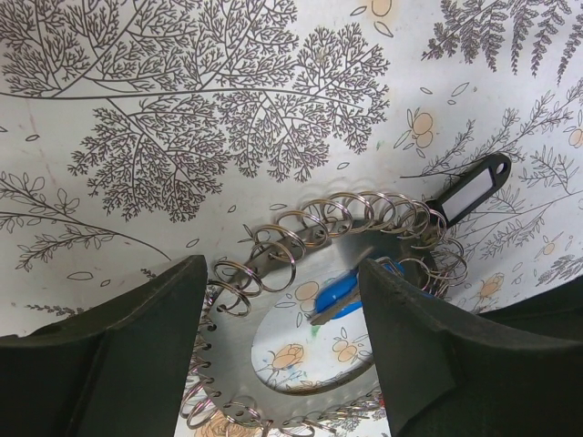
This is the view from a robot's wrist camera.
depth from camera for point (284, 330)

0.186 m

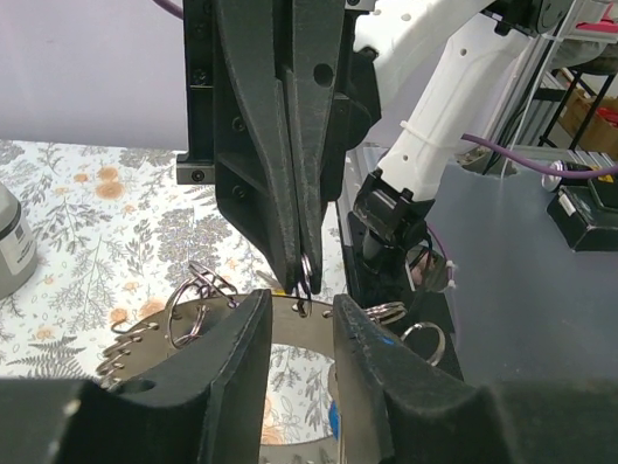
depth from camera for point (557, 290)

0.653 m

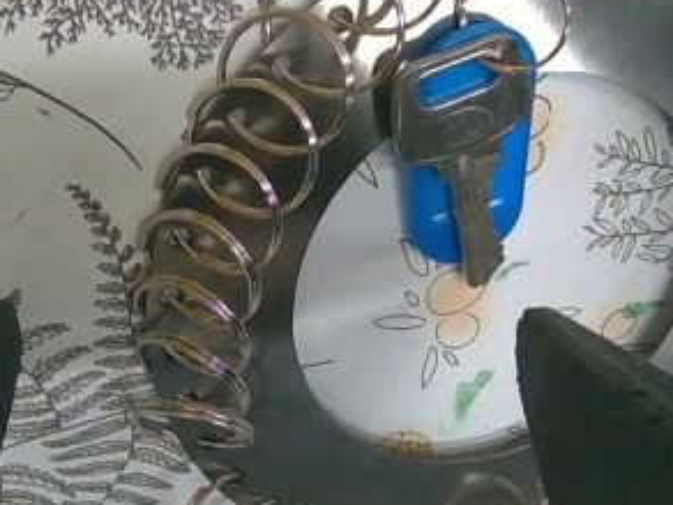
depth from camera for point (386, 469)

0.196 m

